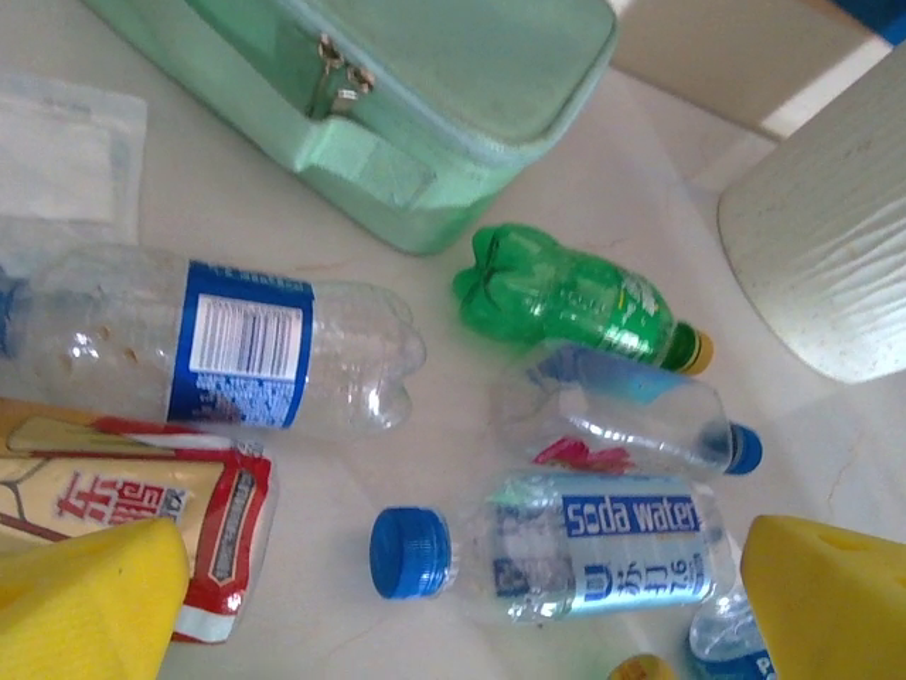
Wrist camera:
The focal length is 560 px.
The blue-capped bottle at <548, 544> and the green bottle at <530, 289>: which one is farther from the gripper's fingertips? the green bottle
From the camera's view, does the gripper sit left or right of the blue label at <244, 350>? right
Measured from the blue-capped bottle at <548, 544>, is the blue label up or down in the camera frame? up
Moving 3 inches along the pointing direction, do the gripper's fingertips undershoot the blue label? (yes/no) yes
